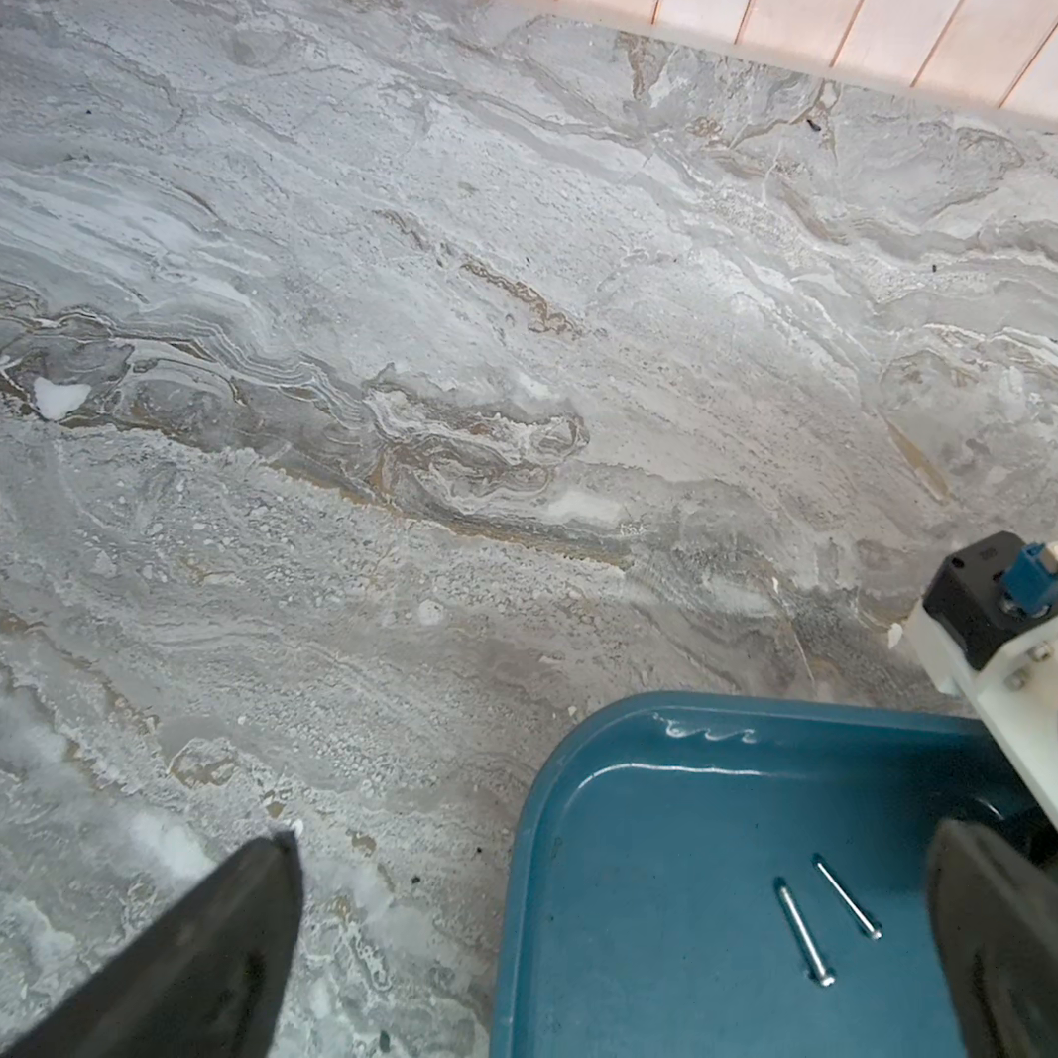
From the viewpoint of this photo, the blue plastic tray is 25.3 centimeters away.
